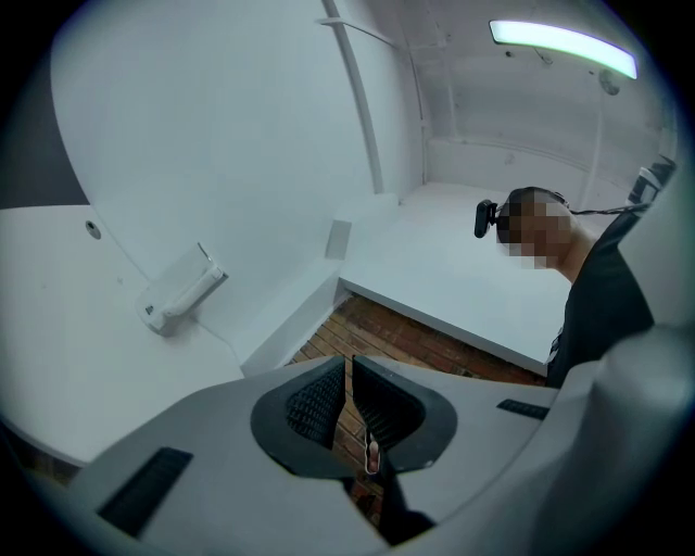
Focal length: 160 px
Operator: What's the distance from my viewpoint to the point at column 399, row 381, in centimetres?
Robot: 7.2
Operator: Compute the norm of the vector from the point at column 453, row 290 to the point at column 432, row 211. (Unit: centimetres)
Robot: 73.2
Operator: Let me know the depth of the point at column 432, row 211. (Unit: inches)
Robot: 42.2
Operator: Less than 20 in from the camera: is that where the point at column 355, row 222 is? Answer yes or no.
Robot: no
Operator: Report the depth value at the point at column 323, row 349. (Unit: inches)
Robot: 28.6
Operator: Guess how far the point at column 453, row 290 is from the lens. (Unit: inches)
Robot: 24.2
